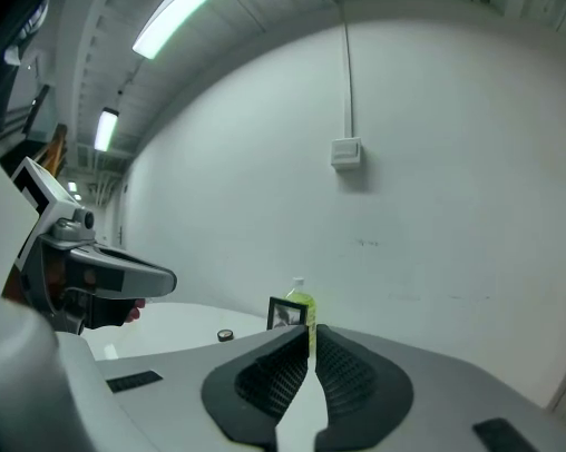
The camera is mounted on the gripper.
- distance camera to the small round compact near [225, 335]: 45.8 cm
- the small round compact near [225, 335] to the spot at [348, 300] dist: 39.6 cm
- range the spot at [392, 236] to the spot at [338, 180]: 24.3 cm
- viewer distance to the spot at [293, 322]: 40.4 cm
